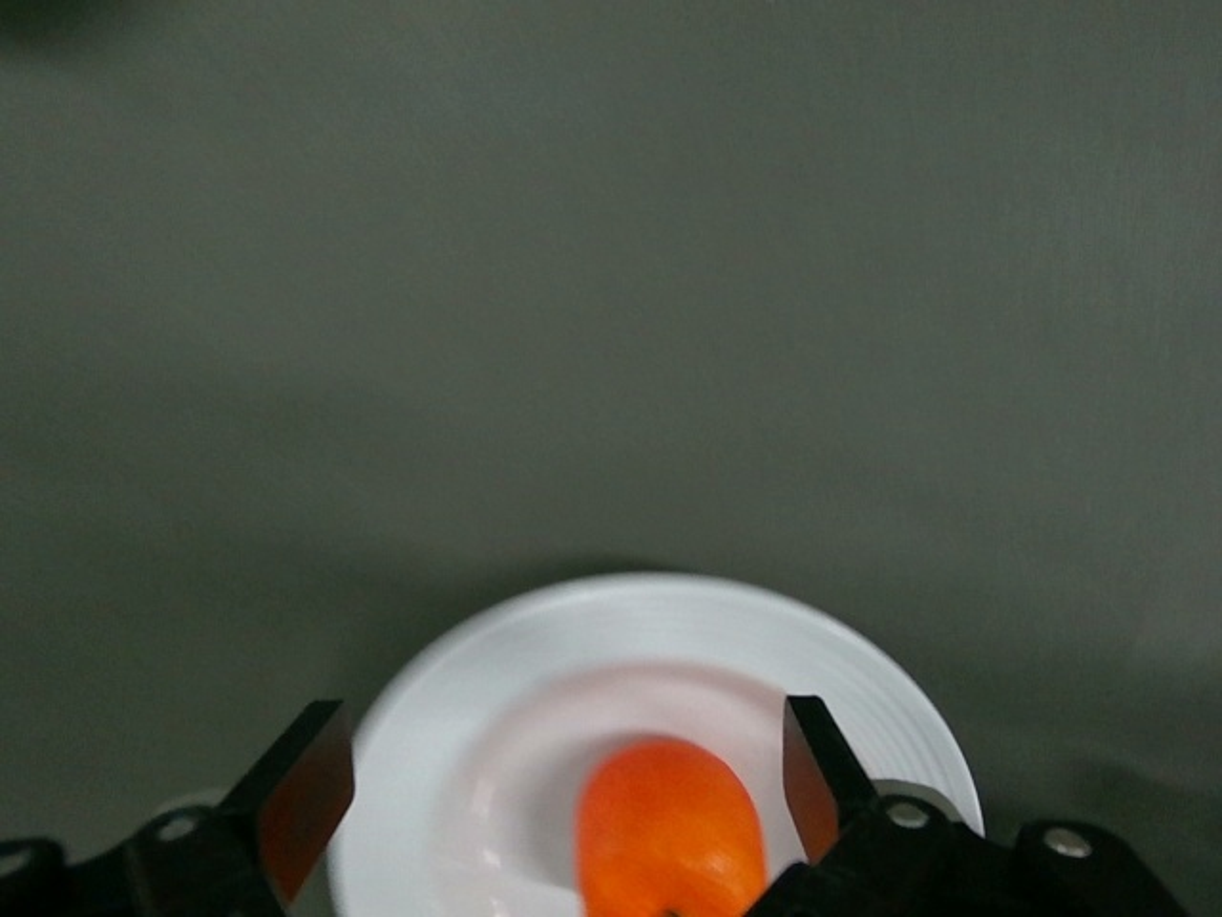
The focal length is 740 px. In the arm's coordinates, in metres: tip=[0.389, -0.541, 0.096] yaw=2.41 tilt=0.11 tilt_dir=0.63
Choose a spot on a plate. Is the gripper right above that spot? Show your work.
Plate: pixel (478, 746)
Going straight down, the gripper lands at: (589, 615)
Error right in the picture ~ -0.041 m
Error up in the picture ~ -0.053 m
Picture right, in the arm's axes = (cos(yaw), sin(yaw)) = (cos(2.41), sin(2.41)) = (-0.744, 0.668)
Picture up, in the arm's axes = (-sin(yaw), cos(yaw)) = (-0.668, -0.744)
Move = error right * picture right + error up * picture up = -0.041 * (-0.744, 0.668) + (-0.053) * (-0.668, -0.744) = (0.066, 0.012) m
Target = tip + move = (0.389, -0.541) + (0.066, 0.012) = (0.455, -0.529) m
Distance to move = sqrt(0.066**2 + 0.012**2) = 0.067 m
Lined up (within 0.02 m)? 0.067 >= 0.02, so no
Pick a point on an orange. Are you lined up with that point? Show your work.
Orange: pixel (669, 822)
Going straight down, the gripper lands at: (589, 615)
Error right in the picture ~ 0.024 m
Error up in the picture ~ -0.063 m
Picture right, in the arm's axes = (cos(yaw), sin(yaw)) = (cos(2.41), sin(2.41)) = (-0.744, 0.668)
Picture up, in the arm's axes = (-sin(yaw), cos(yaw)) = (-0.668, -0.744)
Move = error right * picture right + error up * picture up = 0.024 * (-0.744, 0.668) + (-0.063) * (-0.668, -0.744) = (0.024, 0.063) m
Target = tip + move = (0.389, -0.541) + (0.024, 0.063) = (0.413, -0.478) m
Distance to move = sqrt(0.024**2 + 0.063**2) = 0.067 m
Lined up (within 0.02 m)? 0.067 >= 0.02, so no
